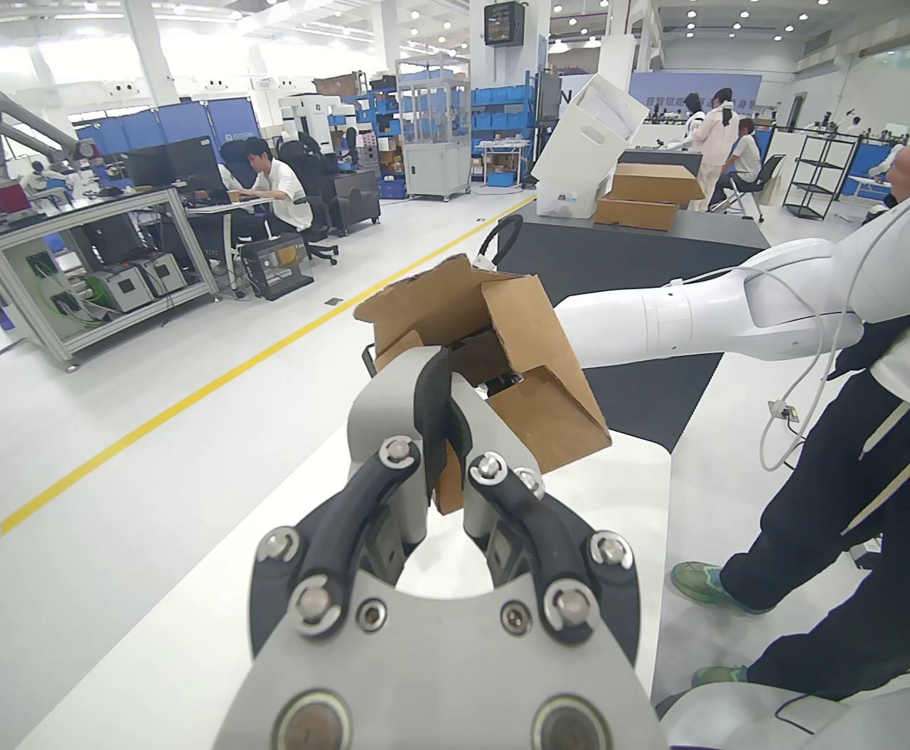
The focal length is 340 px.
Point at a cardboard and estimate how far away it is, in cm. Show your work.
Location: (640, 214)
Edges: (595, 209), (674, 217)
Span in pixels = sqrt((674 - 595)^2 + (217 - 209)^2) = 79 px
Real span ≈ 21.3 cm
Depth = focal length * real span / span in pixels = 340 * 21.3 / 79 = 91.7 cm
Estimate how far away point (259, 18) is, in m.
5.367
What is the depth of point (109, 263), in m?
2.551
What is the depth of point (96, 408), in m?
1.825
